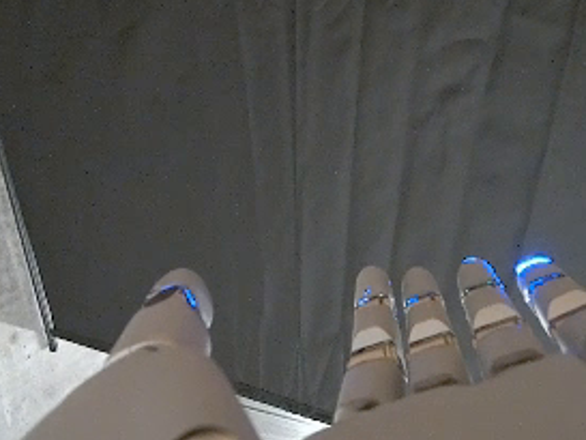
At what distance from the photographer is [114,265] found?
3.649ft

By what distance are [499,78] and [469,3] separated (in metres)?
0.103

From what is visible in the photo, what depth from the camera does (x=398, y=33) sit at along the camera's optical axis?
72.5cm

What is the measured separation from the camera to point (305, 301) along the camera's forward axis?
0.916 meters

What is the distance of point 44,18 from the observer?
38.19 inches

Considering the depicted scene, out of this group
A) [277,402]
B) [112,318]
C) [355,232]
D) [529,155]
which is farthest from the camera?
[112,318]

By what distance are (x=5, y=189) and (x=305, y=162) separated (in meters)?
0.794

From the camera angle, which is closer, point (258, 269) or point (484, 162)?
point (484, 162)

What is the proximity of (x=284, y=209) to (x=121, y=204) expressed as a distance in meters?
0.390

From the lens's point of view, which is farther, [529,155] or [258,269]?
[258,269]

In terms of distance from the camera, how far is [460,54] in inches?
27.50

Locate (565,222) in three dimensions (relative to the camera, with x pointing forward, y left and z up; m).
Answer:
(0.690, -0.403, -0.005)

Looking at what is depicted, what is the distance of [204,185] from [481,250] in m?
0.520

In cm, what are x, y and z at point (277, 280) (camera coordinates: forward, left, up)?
(93.1, 2.8, -11.2)

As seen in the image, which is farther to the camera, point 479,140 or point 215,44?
point 215,44

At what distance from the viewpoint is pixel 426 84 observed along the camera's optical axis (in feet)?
2.390

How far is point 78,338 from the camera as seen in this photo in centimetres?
124.9

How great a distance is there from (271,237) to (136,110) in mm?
347

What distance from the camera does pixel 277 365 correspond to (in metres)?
0.985

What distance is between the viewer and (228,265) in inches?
38.22

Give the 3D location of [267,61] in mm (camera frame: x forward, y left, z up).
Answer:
(812, 41, 237)

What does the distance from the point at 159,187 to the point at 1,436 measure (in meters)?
0.779

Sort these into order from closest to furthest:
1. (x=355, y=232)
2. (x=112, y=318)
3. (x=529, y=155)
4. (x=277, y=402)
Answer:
(x=529, y=155) → (x=355, y=232) → (x=277, y=402) → (x=112, y=318)
